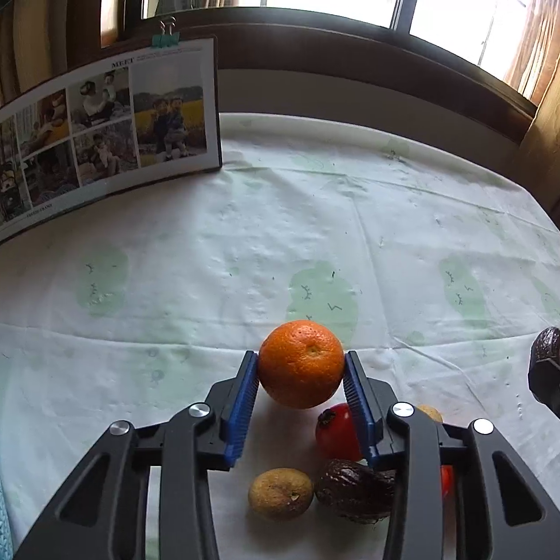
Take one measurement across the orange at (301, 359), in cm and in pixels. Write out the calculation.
Actual size ≈ 4.0 cm
Edges: (297, 408), (305, 320)
Size in pixels = √((305 − 297)² + (408 − 320)²) = 88 px
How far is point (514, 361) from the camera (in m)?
0.157
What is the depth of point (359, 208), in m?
0.230
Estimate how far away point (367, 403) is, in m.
0.082
